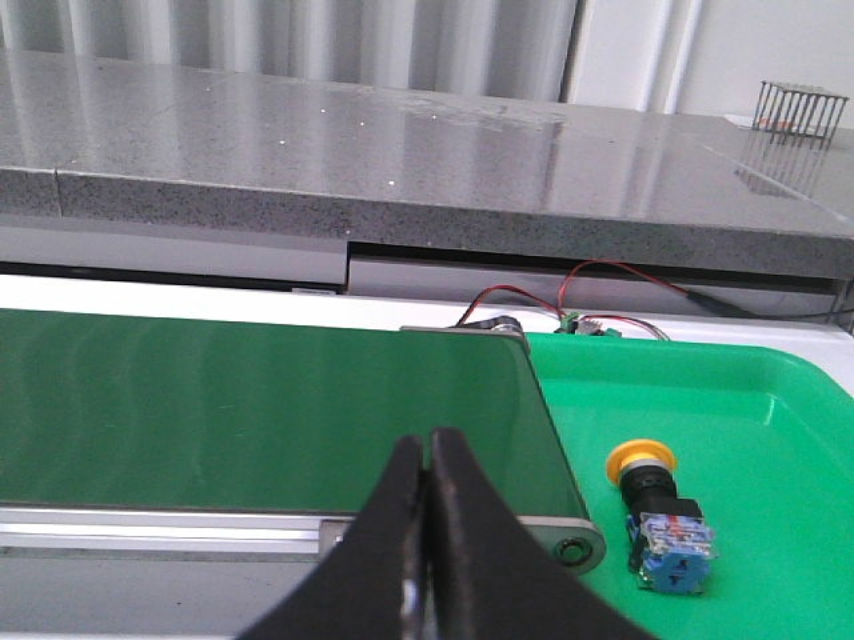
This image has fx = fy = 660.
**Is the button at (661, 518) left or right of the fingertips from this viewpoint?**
Right.

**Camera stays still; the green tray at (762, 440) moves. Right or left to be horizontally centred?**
Left.

